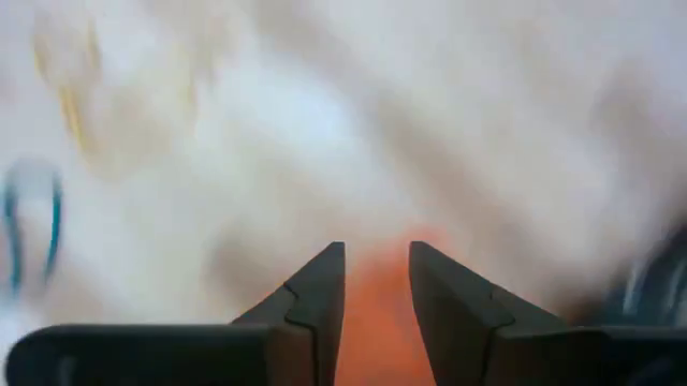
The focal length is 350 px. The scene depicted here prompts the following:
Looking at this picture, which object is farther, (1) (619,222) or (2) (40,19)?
(1) (619,222)

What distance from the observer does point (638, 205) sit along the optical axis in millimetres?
245

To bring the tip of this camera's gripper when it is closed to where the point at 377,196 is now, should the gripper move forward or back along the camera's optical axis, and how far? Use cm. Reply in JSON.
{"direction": "forward", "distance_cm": 12.0}

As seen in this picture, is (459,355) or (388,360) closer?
(459,355)

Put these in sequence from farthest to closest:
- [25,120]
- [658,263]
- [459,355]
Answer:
[658,263] → [25,120] → [459,355]

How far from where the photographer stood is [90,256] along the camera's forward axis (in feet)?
0.693

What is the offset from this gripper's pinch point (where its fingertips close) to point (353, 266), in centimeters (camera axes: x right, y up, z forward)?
(-0.5, -2.7, 11.6)

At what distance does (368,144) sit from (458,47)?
0.093m

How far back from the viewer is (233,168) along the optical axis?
22.2 centimetres

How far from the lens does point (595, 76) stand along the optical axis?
247 millimetres

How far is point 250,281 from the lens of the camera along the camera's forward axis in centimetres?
21.9

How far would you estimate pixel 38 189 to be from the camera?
0.690ft

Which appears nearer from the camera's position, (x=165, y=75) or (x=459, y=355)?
(x=459, y=355)

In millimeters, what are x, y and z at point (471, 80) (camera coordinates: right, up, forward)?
(87, 78, 239)

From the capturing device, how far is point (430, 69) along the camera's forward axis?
0.237m

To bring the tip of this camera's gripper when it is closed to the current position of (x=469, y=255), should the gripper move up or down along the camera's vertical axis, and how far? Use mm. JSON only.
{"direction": "down", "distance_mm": 22}

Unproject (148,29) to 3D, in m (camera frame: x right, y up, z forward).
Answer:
(-0.126, 0.106, 0.221)

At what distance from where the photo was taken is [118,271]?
21.2 centimetres

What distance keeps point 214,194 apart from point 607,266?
10.64 inches

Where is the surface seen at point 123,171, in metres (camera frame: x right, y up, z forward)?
(-0.138, 0.015, 0.215)

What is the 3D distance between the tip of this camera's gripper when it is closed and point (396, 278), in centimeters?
12.5

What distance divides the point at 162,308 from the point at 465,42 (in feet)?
0.865

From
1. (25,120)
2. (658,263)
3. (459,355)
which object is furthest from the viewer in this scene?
(658,263)

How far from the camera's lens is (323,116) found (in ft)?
0.750

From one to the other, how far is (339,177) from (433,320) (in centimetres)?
14.9

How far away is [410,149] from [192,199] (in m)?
0.144

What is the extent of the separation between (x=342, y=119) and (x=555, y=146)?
149 mm
